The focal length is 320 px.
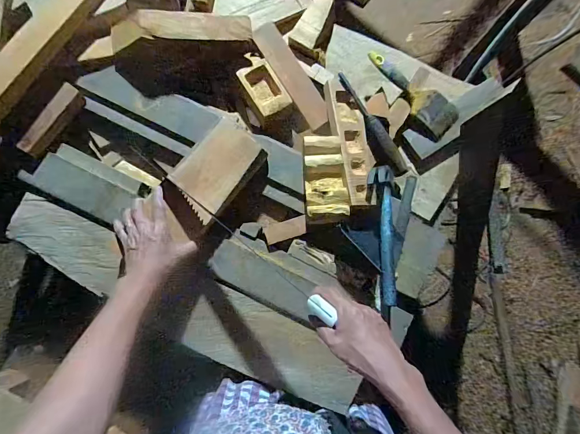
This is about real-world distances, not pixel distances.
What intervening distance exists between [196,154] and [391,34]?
135.9cm

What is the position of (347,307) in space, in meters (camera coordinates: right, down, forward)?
(0.067, 0.106, 0.381)

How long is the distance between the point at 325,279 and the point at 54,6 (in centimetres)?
67.1

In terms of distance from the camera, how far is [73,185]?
58.2 centimetres

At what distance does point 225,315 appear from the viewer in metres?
0.57

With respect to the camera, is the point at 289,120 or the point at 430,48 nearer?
the point at 289,120

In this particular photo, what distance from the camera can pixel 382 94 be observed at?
2.145 feet

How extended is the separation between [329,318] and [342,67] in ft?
1.70

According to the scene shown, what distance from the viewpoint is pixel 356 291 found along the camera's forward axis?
22.36 inches

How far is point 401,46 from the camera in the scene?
148.4cm

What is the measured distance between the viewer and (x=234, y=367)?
0.56m

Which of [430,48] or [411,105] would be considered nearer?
[411,105]

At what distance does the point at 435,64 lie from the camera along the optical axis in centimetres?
140.0

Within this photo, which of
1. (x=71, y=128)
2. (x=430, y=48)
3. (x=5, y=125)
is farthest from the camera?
(x=430, y=48)

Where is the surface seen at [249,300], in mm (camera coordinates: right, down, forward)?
(-71, 149, 576)

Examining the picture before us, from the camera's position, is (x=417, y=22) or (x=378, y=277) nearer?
(x=378, y=277)

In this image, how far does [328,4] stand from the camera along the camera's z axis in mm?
635

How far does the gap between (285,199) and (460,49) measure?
1.26 metres

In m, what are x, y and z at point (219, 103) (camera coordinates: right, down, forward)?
(-0.137, -0.222, 0.635)

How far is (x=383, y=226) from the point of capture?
55.7 centimetres

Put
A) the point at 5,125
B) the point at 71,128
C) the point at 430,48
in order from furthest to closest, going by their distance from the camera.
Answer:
the point at 430,48 → the point at 71,128 → the point at 5,125

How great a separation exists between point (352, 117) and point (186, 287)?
0.43 metres

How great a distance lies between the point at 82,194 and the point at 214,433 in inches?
17.86
